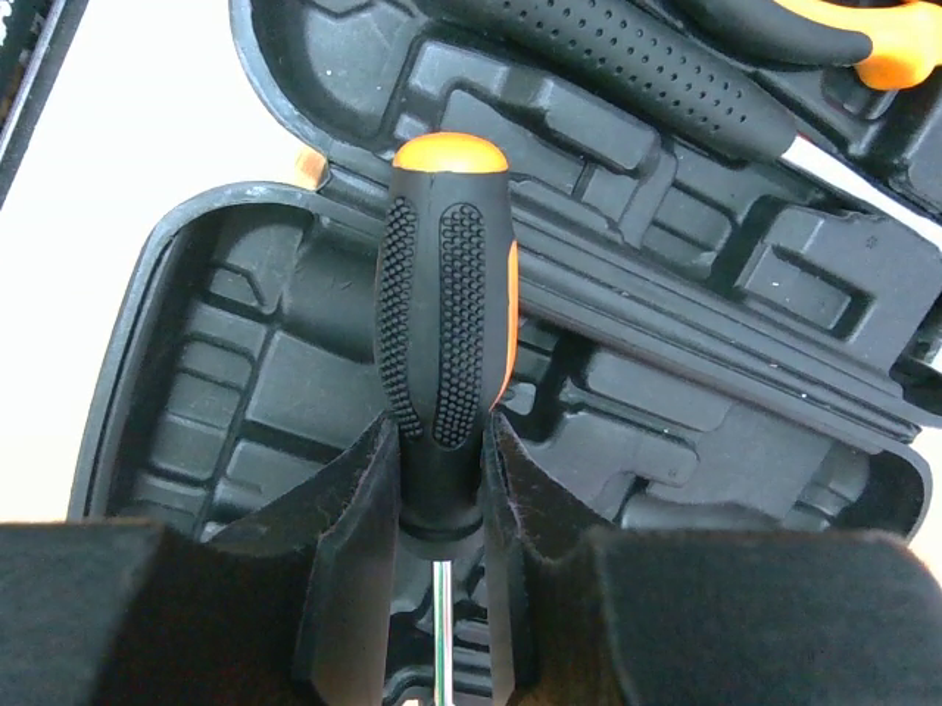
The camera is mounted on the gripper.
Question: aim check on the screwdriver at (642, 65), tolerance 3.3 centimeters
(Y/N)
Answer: N

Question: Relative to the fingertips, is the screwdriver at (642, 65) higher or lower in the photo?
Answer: higher

